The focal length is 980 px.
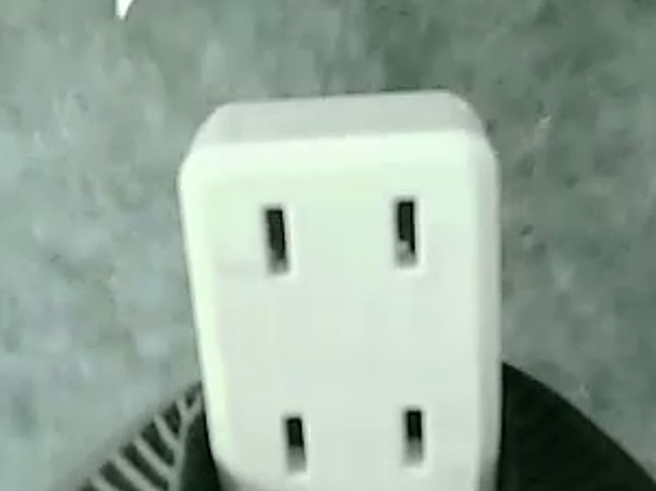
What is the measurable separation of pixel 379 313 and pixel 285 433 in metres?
0.02

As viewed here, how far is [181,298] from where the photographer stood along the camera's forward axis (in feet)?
0.55

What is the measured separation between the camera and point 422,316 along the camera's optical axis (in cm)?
9.9

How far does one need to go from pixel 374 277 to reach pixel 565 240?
7.3cm

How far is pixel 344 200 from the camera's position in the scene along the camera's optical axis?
9.5 cm

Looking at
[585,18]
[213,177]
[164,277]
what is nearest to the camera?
[213,177]

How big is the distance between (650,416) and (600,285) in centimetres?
3.1

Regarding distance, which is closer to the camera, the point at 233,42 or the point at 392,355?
the point at 392,355

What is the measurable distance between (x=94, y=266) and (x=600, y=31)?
3.52 inches

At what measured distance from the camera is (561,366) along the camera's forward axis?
0.17m

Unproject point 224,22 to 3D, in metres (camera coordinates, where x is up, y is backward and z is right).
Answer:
(0.033, -0.144, -0.015)

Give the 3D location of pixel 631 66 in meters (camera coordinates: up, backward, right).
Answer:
(0.027, -0.147, 0.046)

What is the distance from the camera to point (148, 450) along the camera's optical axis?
0.11 metres

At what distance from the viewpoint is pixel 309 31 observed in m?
0.14

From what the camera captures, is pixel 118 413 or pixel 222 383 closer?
pixel 222 383

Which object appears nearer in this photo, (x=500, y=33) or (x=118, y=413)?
(x=500, y=33)

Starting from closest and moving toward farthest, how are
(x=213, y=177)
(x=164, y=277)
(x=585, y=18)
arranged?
(x=213, y=177)
(x=585, y=18)
(x=164, y=277)

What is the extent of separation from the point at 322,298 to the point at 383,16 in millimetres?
60

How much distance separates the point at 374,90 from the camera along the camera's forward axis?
0.15 meters

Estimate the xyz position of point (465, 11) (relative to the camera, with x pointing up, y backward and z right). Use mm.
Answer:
(34, -143, 20)

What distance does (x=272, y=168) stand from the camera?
0.10m

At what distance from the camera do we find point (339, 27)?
144 millimetres
